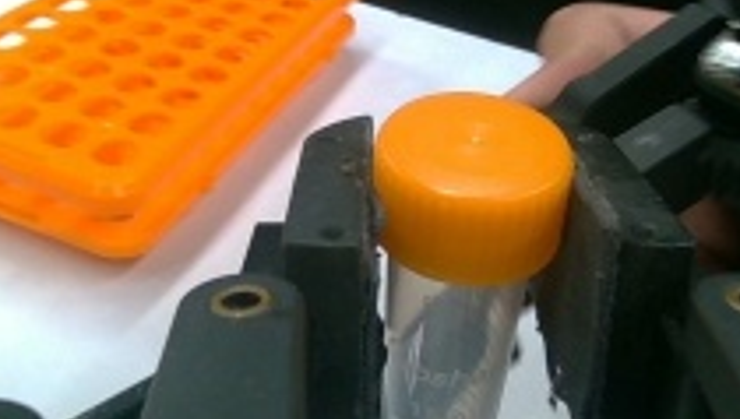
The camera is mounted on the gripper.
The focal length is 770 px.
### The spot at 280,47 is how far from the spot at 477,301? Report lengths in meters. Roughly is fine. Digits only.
0.28

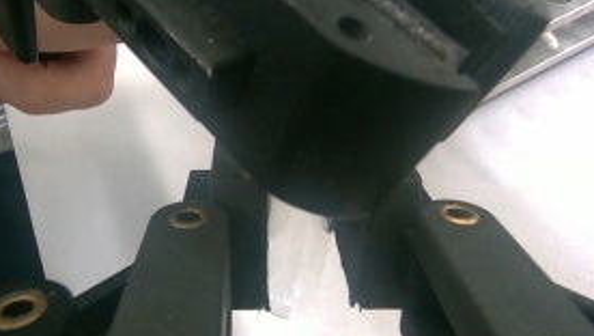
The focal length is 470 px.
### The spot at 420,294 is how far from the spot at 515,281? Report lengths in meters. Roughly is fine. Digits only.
0.02

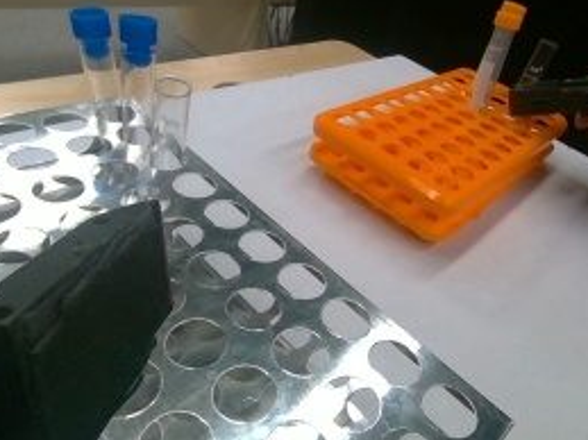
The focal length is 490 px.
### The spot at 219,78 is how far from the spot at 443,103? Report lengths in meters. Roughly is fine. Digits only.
0.24

